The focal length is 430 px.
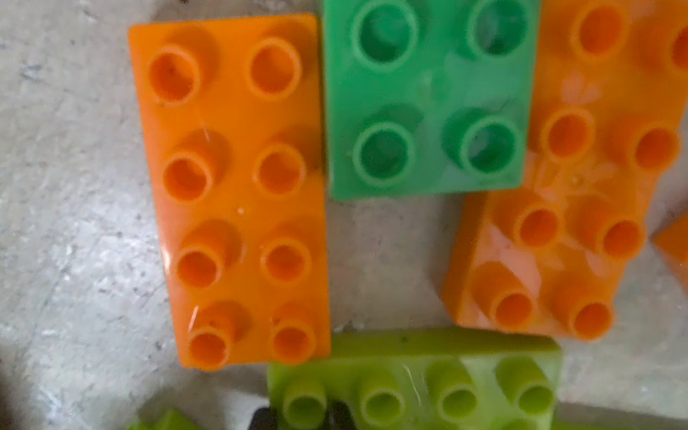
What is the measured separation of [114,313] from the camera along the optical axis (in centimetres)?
9.5

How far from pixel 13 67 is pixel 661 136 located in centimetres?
11.8

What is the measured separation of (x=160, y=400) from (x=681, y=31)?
0.13 meters

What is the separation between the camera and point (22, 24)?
71 mm

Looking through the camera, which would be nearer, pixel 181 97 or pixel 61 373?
pixel 181 97

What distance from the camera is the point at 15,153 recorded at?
0.259 feet

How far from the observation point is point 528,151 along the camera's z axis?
0.269 ft

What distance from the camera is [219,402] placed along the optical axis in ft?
0.35

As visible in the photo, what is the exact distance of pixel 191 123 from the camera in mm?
72

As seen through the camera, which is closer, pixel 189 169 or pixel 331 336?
pixel 189 169

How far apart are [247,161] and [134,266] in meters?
0.04

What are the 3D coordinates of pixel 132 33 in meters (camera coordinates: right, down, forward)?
(-0.035, -0.028, 0.066)

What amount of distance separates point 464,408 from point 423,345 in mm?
14

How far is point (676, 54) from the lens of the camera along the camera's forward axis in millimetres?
79

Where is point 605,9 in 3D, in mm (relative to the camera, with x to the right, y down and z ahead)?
(41, -31, 73)

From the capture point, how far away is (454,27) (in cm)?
6.4

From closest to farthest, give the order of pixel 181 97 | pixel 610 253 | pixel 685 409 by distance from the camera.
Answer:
1. pixel 181 97
2. pixel 610 253
3. pixel 685 409

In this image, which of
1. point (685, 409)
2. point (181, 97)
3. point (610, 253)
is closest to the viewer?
point (181, 97)

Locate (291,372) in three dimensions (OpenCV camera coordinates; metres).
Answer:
(-0.012, 0.031, 0.094)

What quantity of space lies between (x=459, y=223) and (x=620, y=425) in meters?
0.07

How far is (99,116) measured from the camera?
0.08m

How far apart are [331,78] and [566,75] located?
41 mm
